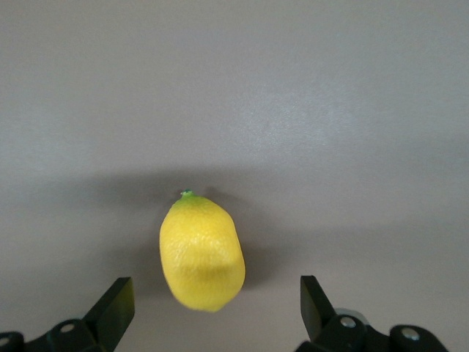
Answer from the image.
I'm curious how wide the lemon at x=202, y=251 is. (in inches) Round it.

2 in

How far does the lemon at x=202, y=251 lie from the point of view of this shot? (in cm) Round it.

19 cm

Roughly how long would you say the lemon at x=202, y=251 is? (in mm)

95 mm

